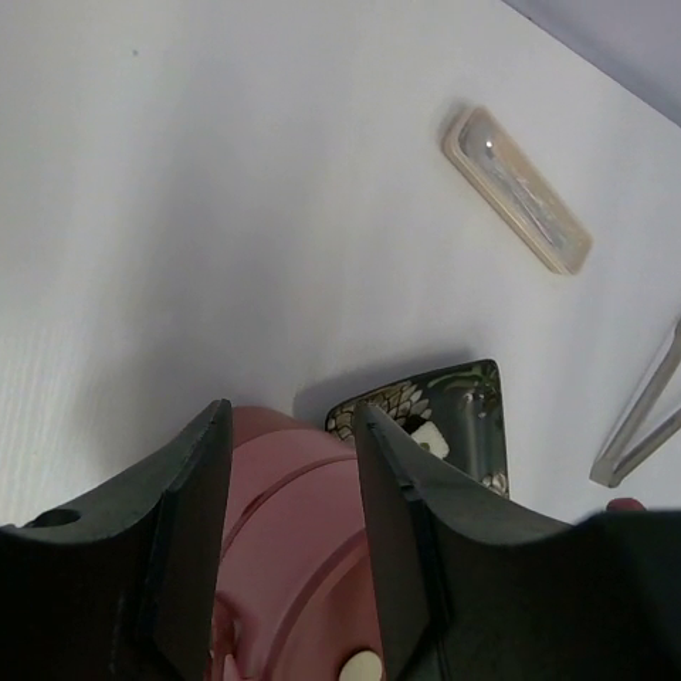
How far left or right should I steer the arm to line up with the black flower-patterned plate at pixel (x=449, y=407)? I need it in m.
right 0.132 m
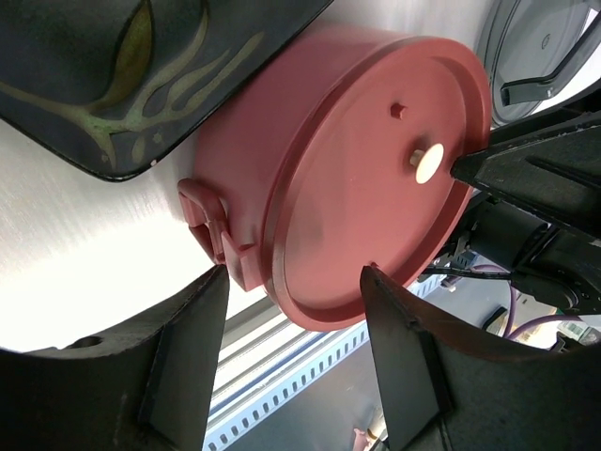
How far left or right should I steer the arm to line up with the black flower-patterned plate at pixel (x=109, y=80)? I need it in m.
left 0.066 m
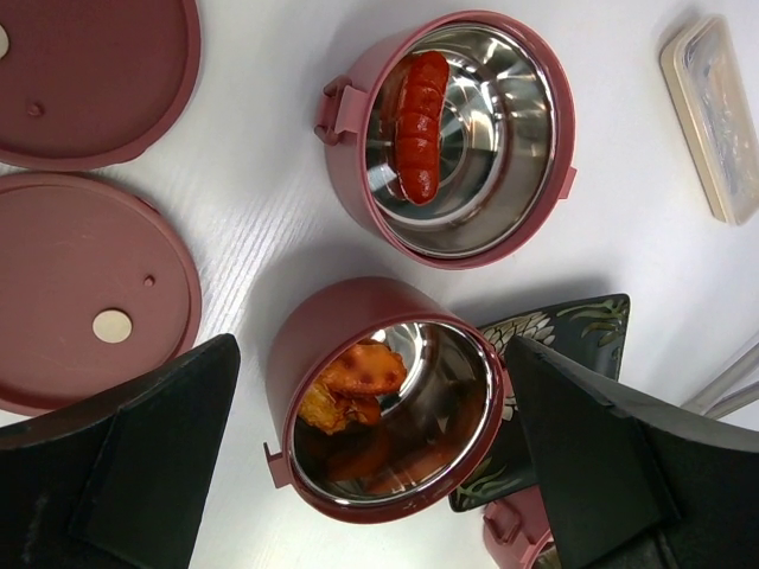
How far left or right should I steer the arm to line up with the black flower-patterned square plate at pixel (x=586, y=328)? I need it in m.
right 0.187 m
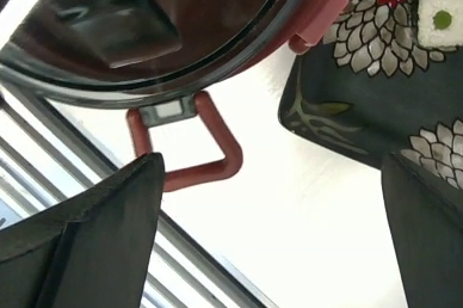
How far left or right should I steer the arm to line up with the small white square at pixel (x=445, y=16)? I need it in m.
right 0.131 m
